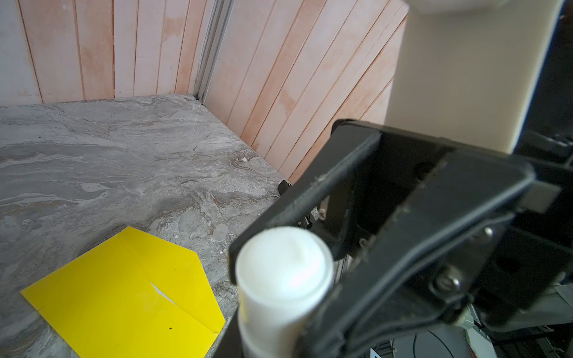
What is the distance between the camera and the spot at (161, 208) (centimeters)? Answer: About 39.1 cm.
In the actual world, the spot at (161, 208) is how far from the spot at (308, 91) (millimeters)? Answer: About 503 mm.
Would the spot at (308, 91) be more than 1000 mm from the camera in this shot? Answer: No.
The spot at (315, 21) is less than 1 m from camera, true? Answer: Yes.
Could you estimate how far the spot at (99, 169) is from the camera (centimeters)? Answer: About 37.8 cm.
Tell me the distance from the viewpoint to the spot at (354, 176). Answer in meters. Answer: About 0.091 m.
